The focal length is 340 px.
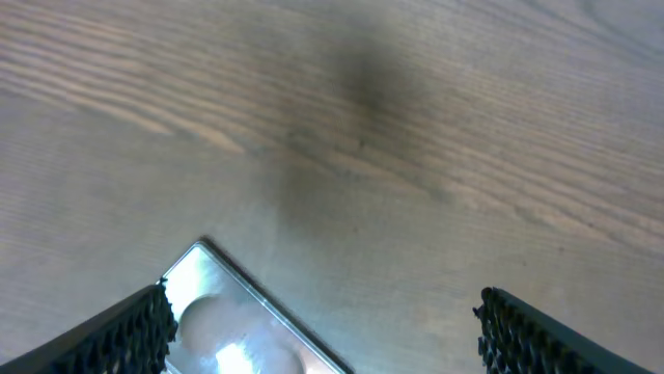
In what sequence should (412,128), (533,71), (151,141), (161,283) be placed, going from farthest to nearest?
1. (533,71)
2. (412,128)
3. (151,141)
4. (161,283)

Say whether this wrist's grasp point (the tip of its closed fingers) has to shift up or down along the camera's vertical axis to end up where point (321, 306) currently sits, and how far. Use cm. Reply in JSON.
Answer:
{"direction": "down", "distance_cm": 5.9}

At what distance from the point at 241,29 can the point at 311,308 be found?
0.245m

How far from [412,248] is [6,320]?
0.986 feet

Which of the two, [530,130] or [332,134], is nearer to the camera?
[332,134]

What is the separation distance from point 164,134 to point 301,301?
173mm

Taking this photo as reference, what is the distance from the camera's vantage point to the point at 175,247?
0.257 m

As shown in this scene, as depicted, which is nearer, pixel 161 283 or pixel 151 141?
pixel 161 283

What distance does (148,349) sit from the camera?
86 millimetres

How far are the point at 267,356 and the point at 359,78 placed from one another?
24.2 centimetres

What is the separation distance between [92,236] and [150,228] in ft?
0.137

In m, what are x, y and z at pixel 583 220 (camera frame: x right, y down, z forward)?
(0.227, 0.030, 0.305)

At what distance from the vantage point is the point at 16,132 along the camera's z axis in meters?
0.258

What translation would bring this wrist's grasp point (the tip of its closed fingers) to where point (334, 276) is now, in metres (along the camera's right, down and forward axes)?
(0.001, 0.037, 0.173)

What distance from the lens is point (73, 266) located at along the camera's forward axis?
0.805ft

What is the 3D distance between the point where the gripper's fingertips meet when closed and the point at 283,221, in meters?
0.180

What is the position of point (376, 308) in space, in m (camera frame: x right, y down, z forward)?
(0.033, 0.096, 0.268)

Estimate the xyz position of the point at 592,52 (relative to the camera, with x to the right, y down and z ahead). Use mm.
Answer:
(265, -138, 342)

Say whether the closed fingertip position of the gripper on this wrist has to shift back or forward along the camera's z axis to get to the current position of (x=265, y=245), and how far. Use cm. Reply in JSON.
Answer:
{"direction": "forward", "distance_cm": 17.1}

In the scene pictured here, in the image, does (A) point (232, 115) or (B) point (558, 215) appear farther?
(B) point (558, 215)

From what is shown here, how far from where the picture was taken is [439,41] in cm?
32.1

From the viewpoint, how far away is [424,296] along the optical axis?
27.4cm

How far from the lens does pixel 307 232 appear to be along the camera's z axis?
0.893 feet

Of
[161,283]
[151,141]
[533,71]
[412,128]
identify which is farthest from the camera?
[533,71]

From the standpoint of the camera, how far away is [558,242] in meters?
0.298

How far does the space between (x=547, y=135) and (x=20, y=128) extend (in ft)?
1.472

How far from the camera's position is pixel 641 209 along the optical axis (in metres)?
0.315
